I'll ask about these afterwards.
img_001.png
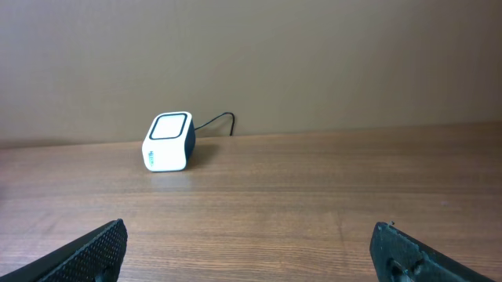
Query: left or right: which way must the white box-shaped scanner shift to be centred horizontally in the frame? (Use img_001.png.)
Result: right
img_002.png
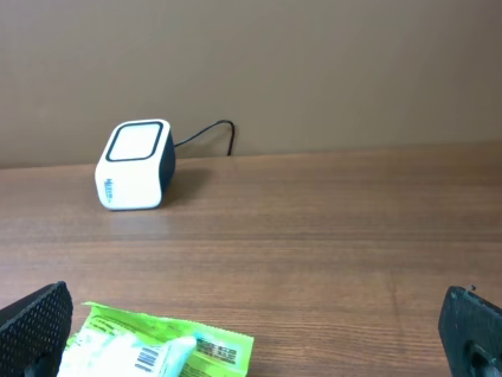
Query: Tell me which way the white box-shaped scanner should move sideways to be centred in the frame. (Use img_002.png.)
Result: right
